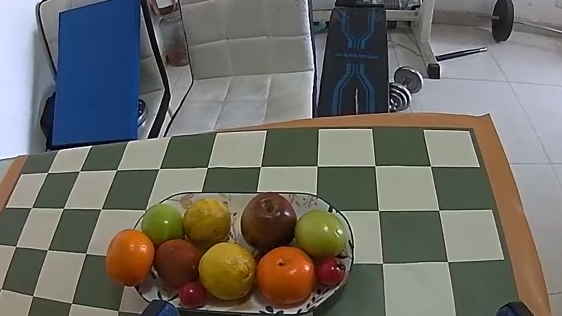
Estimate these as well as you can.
Suppose a half-photo thumbnail must exclude the brown fruit seen at (176, 259). Which half, left or right, should it show?
right

If this photo were printed on clear film and viewed from the front, would the large orange seen at (284, 273) be on the right or left of the brown fruit seen at (176, 259)?
right

